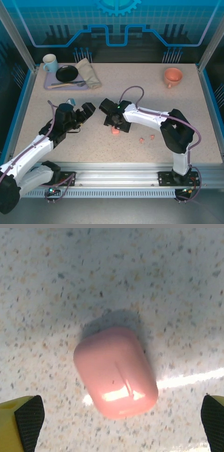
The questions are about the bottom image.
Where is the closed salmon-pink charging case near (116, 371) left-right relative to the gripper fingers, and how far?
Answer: Left: 0.3cm
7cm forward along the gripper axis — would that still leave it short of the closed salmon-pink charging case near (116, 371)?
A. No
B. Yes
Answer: A
